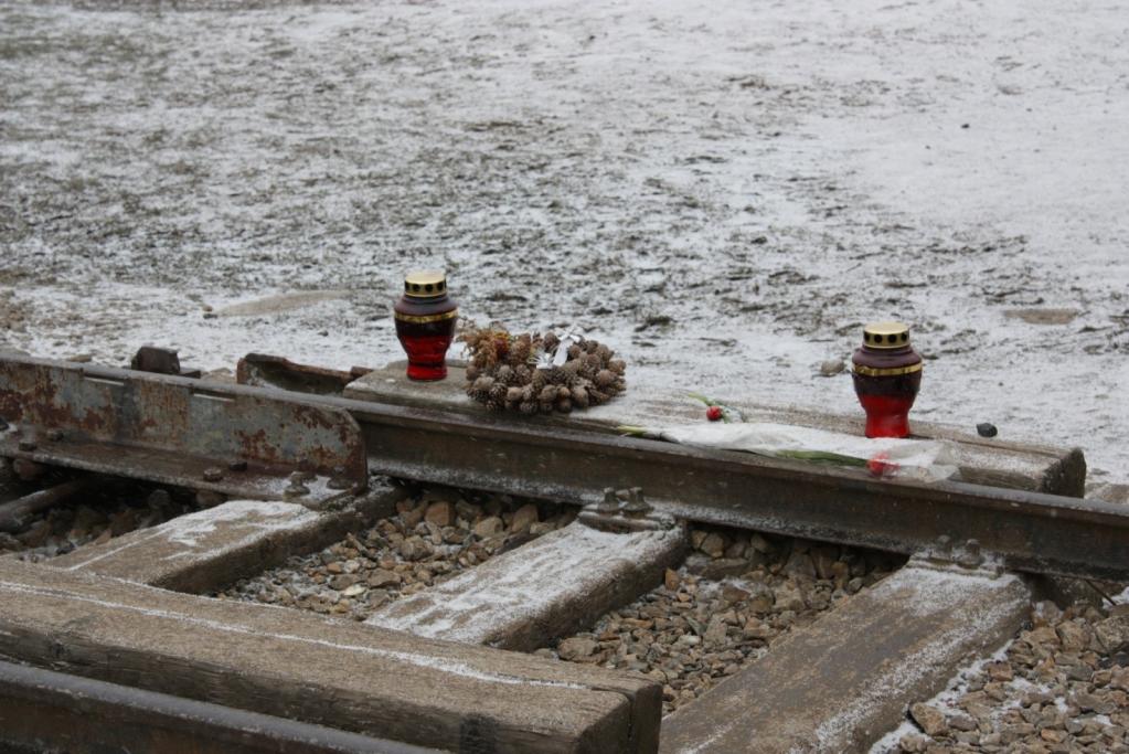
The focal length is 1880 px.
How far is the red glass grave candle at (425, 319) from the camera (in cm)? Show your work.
Opposite edges: (425, 271), (425, 381)
Real size ~ 32.6 cm
Size in the image = 381 - 271 = 110 px
Distance from the camera = focal length * real size / size in the image = 1880 * 32.6 / 110 = 557.2 cm
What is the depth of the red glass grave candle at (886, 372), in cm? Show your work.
Opposite edges: (886, 321), (886, 437)
Real size ~ 30.2 cm
Size in the image = 437 - 321 = 116 px
Distance from the camera = focal length * real size / size in the image = 1880 * 30.2 / 116 = 489.4 cm
